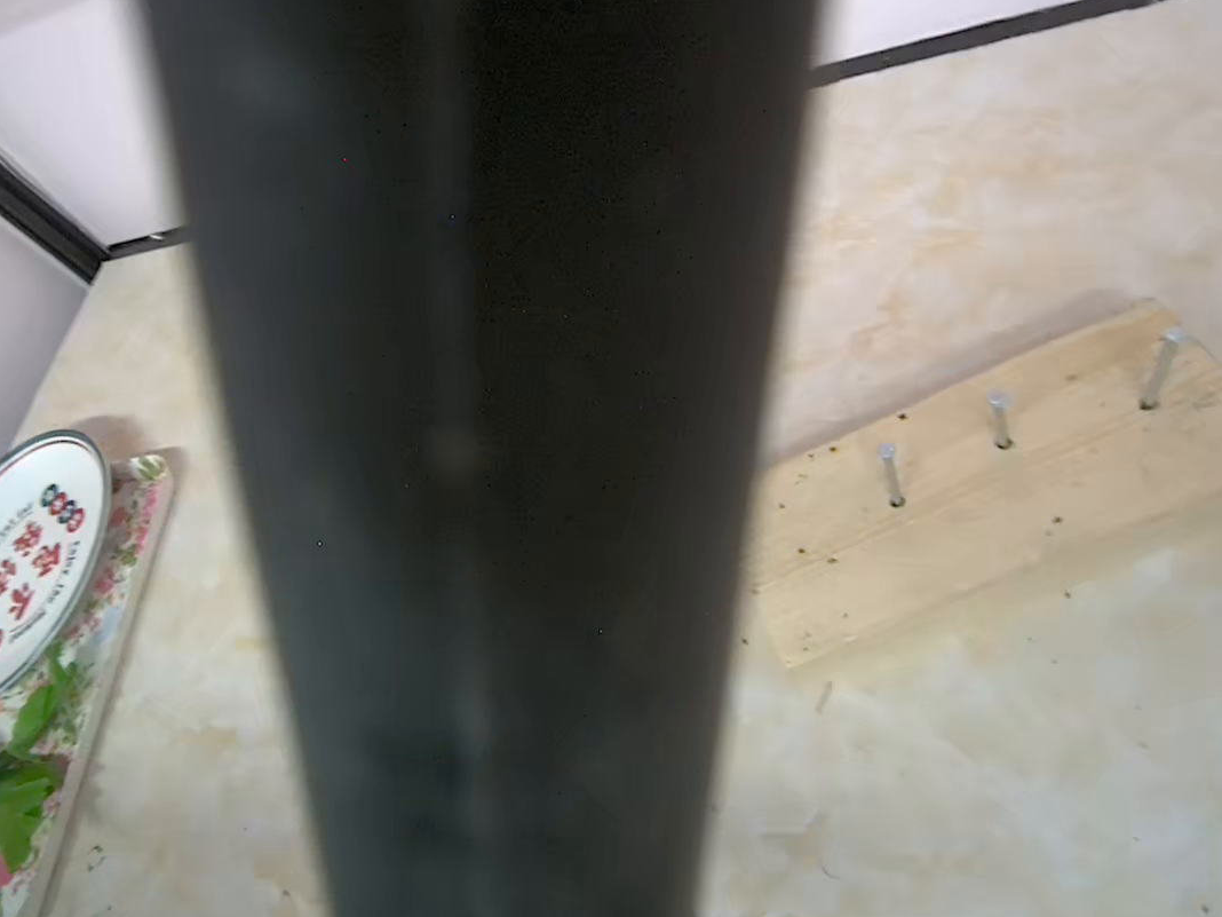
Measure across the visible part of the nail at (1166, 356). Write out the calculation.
Physical span ≈ 3.5 cm
Edges: (1143, 409), (1179, 327)
Apparent span = √((1179 - 1143)² + (409 - 327)²) = 90 px
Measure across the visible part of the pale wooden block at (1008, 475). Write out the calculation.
Physical span ≈ 8.0 cm
Edges: (967, 382), (1049, 568)
Apparent span = √((1049 - 967)² + (568 - 382)²) = 203 px
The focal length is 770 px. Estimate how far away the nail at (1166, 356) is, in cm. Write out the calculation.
Depth = focal length · physical span / apparent span = 770 · 3.5 / 90 = 29.9 cm
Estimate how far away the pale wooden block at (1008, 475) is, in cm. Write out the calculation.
Depth = focal length · physical span / apparent span = 770 · 8.0 / 203 = 30.3 cm
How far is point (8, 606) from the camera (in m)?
0.583
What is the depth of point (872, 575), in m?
0.324
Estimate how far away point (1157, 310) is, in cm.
32.9
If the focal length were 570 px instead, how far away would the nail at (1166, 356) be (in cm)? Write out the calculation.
Depth = focal length · physical span / apparent span = 570 · 3.5 / 90 = 22.2 cm
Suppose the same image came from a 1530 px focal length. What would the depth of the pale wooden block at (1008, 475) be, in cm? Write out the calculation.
Depth = focal length · physical span / apparent span = 1530 · 8.0 / 203 = 60.3 cm
